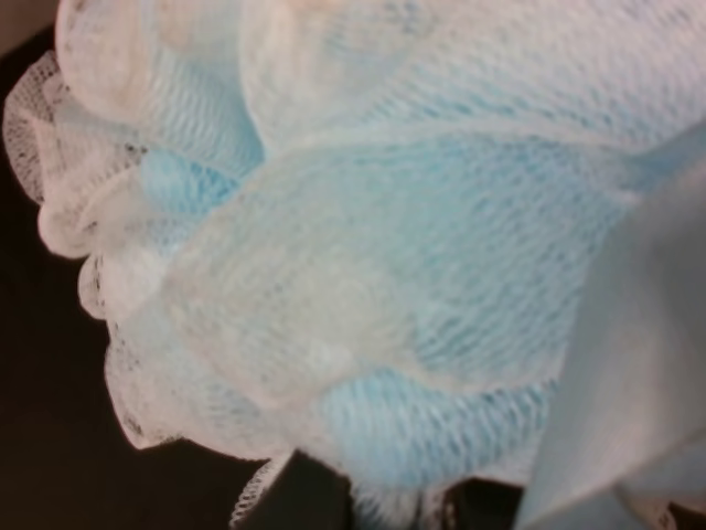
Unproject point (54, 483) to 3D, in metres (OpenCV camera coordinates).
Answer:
(-0.157, 0.117, 0.358)

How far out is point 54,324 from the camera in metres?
0.370

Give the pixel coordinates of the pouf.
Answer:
(375, 244)

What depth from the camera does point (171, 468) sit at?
356mm

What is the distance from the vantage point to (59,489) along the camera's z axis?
357 mm

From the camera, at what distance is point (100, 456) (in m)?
0.359

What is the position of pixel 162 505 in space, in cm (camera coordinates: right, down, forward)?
(-9.9, 12.7, 35.3)

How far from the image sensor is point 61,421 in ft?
1.189

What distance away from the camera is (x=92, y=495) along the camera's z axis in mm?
356

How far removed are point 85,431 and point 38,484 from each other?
36 millimetres

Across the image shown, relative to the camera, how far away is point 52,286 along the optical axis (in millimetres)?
373

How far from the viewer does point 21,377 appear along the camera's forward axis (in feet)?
1.205
